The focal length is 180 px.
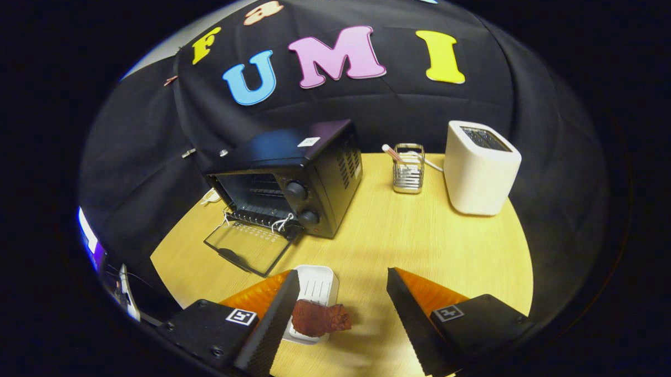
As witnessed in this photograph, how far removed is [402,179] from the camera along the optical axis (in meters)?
0.417

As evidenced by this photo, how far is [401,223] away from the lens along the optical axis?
1.132 ft

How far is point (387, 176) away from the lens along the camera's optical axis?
50.1cm

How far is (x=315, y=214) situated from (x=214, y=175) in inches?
11.22

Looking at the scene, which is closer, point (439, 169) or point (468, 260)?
point (468, 260)

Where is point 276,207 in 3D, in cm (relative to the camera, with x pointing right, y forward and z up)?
(-15.0, 44.7, -5.5)

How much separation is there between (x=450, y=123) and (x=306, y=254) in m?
0.478

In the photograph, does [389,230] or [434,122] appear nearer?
[389,230]

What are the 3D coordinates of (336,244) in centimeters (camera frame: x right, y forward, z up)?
(0.1, 34.2, -12.7)

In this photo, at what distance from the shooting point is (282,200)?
0.468 metres

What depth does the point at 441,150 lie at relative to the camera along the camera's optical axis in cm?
66.1

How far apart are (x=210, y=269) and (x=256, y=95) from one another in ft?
2.758

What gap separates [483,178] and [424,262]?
0.650 feet

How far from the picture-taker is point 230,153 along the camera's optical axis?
0.433 metres

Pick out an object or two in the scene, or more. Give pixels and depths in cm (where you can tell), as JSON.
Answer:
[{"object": "white tray", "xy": [316, 285], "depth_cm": 23.7}, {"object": "black toaster oven", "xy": [291, 180], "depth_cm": 27.7}, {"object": "white toaster", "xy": [480, 168], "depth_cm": 22.9}, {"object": "reddish-brown food", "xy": [320, 318]}, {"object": "desk", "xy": [423, 242], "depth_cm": 29.1}]

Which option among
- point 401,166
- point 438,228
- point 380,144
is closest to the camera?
point 438,228

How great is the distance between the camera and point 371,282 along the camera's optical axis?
25.4 cm

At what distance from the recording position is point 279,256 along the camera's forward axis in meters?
0.306
